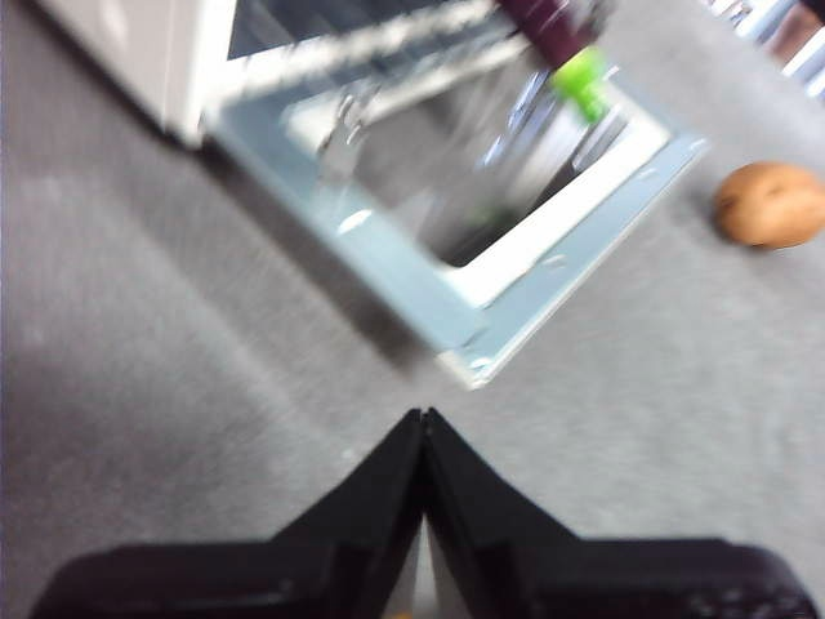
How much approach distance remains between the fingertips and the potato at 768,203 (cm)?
30.2
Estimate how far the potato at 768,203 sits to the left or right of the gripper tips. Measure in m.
right by 0.239
